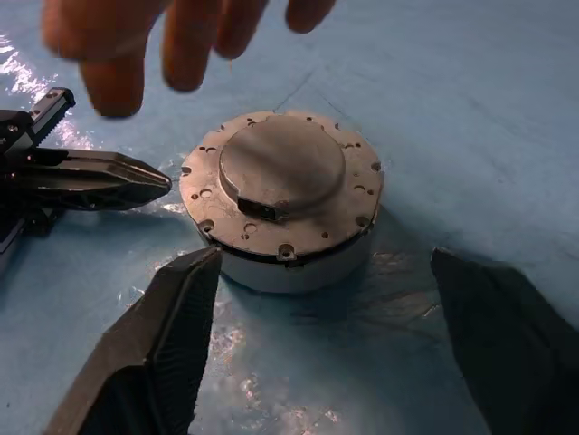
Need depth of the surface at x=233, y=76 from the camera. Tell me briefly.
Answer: The depth of the surface at x=233, y=76 is 30.4 centimeters.
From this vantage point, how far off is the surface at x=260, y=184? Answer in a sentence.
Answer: The z-distance from the camera to the surface at x=260, y=184 is 15.5 centimeters.
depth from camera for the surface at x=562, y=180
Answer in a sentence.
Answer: The estimated depth of the surface at x=562, y=180 from the camera is 21.1 centimeters.
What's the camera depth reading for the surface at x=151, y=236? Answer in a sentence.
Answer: From the viewpoint of this photo, the surface at x=151, y=236 is 20.2 centimeters away.
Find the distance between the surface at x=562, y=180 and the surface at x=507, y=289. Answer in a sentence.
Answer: The straight-line distance between the surface at x=562, y=180 and the surface at x=507, y=289 is 18.7 centimeters.
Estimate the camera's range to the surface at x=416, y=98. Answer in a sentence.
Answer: The estimated depth of the surface at x=416, y=98 from the camera is 27.3 centimeters.
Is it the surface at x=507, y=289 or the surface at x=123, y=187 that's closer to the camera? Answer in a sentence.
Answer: In this photo, of the surface at x=507, y=289 and the surface at x=123, y=187, the one closer to the camera is the surface at x=507, y=289.
